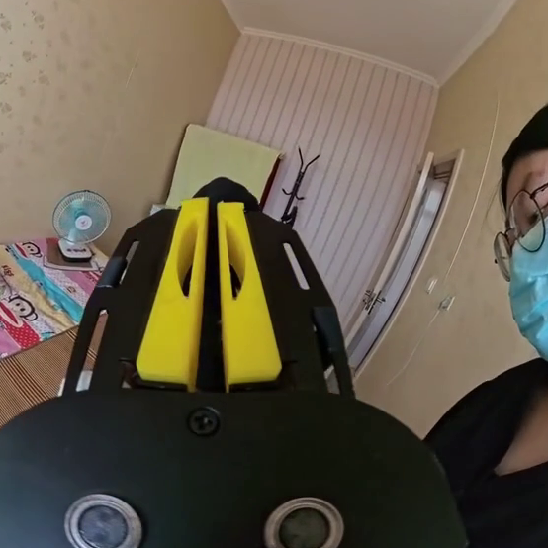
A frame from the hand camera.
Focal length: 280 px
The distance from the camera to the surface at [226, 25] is 70.0 inches.
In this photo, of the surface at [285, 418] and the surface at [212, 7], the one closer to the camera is the surface at [285, 418].
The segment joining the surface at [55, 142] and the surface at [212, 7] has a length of 66.3 inches.
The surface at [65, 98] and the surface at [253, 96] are 65.0 inches apart.
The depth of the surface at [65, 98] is 37.8 inches.
